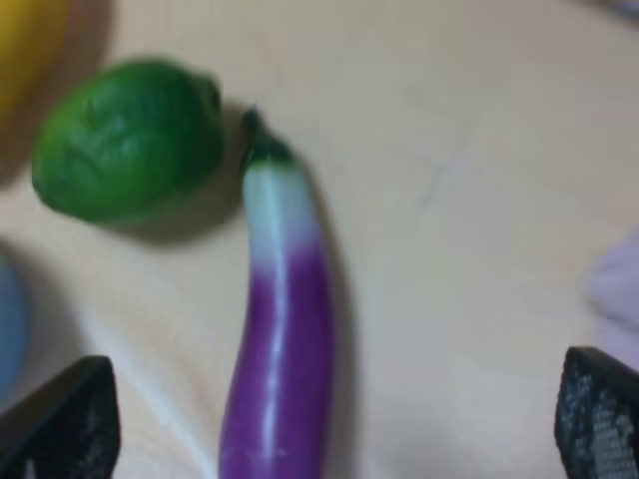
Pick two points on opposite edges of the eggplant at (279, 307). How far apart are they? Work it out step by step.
Physical size: about 3.7 cm
Opposite edges: (247, 304), (333, 312)
Size in the image = sqrt((333 - 247)^2 + (312 - 304)^2) = 86 px
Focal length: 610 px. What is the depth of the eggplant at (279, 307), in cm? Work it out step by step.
Depth = focal length * physical size / size in the image = 610 * 3.7 / 86 = 26.2 cm
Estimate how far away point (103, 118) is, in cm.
23.6
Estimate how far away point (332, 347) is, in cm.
26.3
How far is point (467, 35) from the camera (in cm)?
29.6
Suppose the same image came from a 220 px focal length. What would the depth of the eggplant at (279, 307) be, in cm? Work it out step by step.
Depth = focal length * physical size / size in the image = 220 * 3.7 / 86 = 9.5 cm
